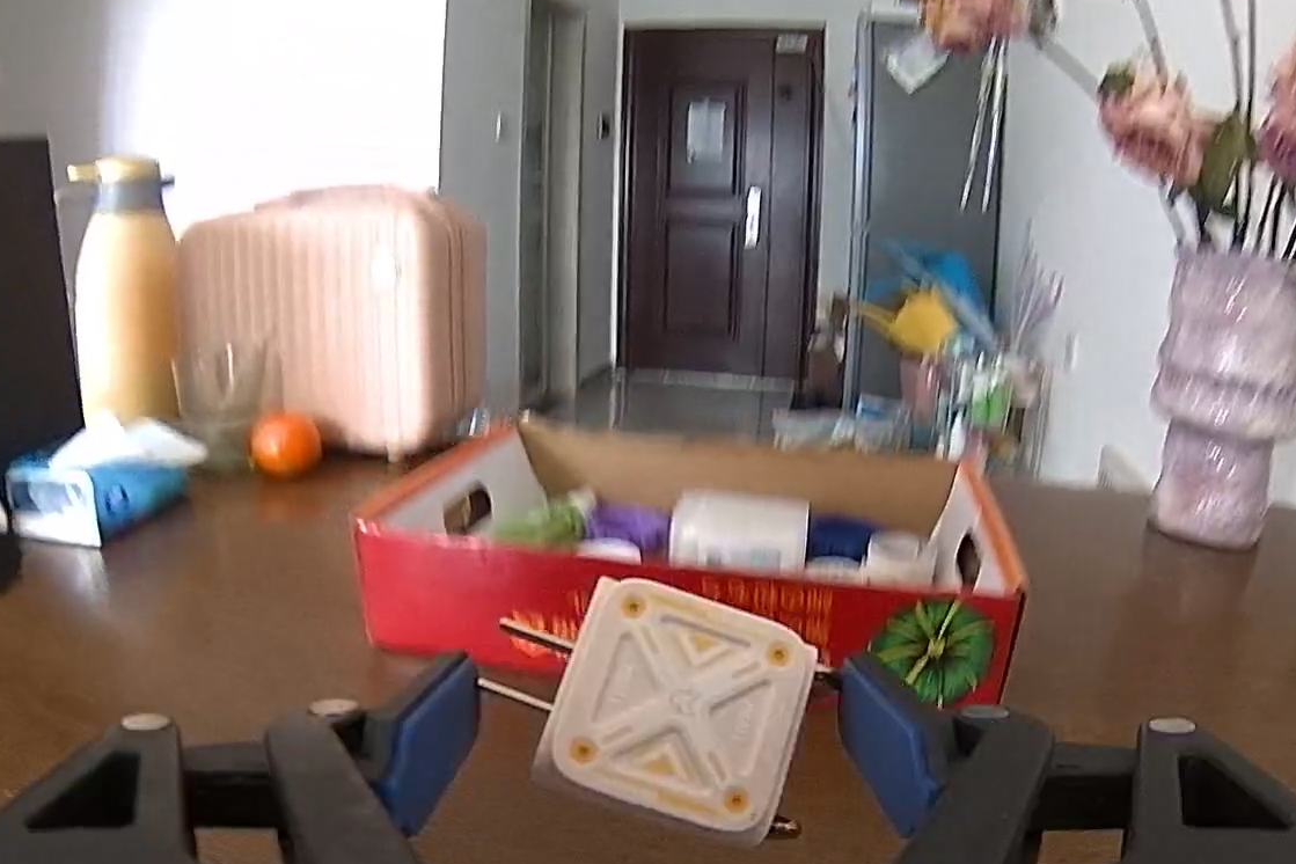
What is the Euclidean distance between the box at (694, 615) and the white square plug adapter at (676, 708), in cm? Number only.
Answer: 1.7
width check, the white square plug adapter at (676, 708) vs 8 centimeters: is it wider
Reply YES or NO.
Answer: NO
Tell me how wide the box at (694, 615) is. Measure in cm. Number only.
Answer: 3.7
